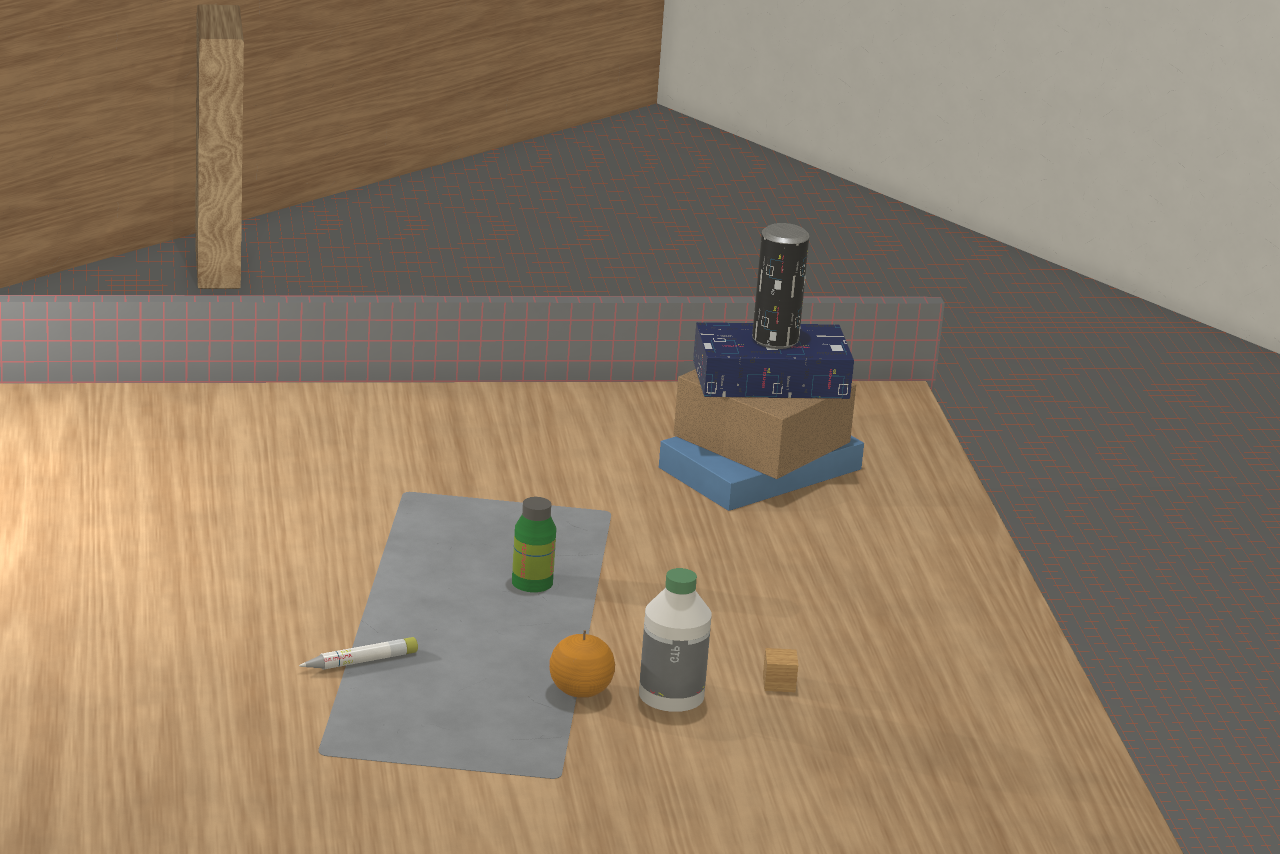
The camera is separated from the point at (726,416) by 11 ft.
Subtracting the depth of the bottle at (534,547) from that of the point at (729,288) gives 10 ft.
Relative to the camera, the can at (780,285) sits at a depth of 11 ft.
The range from the camera to the box at (771,368) is 11 ft.
The picture puts the marker at (363,654) at a depth of 10 ft.
